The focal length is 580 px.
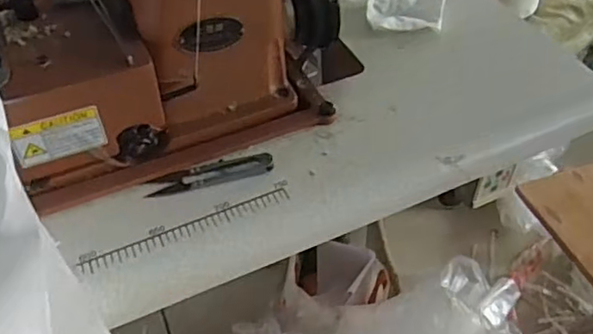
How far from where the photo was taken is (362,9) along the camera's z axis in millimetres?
630

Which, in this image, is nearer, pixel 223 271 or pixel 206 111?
pixel 223 271

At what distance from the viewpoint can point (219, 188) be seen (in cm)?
46.6

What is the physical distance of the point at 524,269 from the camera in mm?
1255

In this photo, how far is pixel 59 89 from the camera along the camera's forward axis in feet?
1.304

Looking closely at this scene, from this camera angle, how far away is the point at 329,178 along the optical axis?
1.559 ft

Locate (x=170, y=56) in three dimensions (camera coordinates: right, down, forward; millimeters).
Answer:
(-97, -86, 449)

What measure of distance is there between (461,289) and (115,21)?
30.44 inches

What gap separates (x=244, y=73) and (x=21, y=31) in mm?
174

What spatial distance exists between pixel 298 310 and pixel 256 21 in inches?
22.56

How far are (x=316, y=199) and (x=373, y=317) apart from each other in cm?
45.5

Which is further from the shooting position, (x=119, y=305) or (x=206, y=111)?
(x=206, y=111)

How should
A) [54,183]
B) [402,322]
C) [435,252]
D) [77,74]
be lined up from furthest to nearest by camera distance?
1. [435,252]
2. [402,322]
3. [54,183]
4. [77,74]

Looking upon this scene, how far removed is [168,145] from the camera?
488 millimetres

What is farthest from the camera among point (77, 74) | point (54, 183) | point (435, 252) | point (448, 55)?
point (435, 252)

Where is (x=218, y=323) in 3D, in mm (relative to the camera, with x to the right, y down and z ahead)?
(-143, 287, 1083)

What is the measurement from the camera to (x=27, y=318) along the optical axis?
0.258m

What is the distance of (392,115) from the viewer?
524 millimetres

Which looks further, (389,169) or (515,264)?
(515,264)

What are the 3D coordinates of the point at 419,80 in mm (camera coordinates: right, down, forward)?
(119, -84, 554)

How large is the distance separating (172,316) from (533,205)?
0.669 metres

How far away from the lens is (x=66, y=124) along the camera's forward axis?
16.81 inches

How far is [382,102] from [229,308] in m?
0.668
